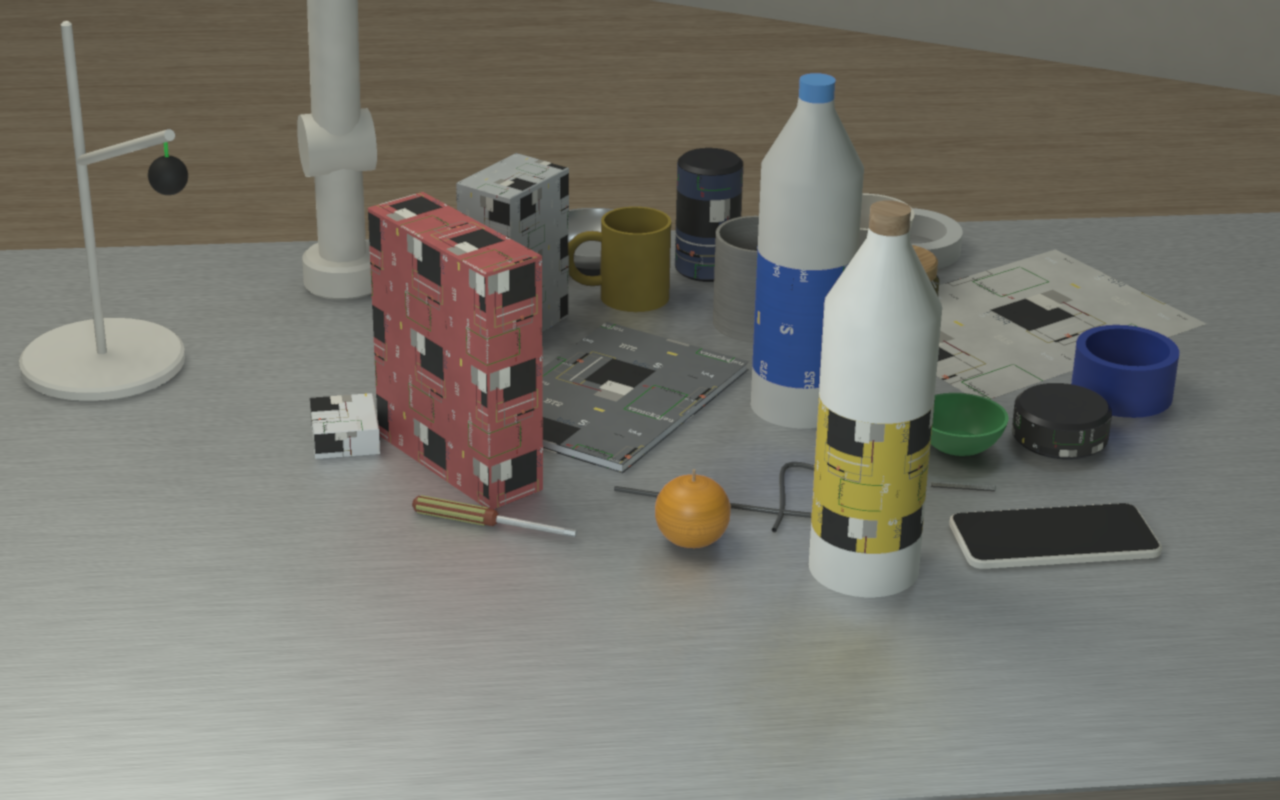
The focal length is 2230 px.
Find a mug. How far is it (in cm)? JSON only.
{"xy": [630, 259], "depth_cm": 216.2}
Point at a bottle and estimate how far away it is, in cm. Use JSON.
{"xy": [802, 251], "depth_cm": 190.5}
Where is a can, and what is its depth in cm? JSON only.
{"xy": [1061, 421], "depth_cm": 193.1}
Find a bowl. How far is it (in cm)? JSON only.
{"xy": [966, 423], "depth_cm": 198.0}
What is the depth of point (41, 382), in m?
2.01
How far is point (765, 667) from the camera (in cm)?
166.0
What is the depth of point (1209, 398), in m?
2.05
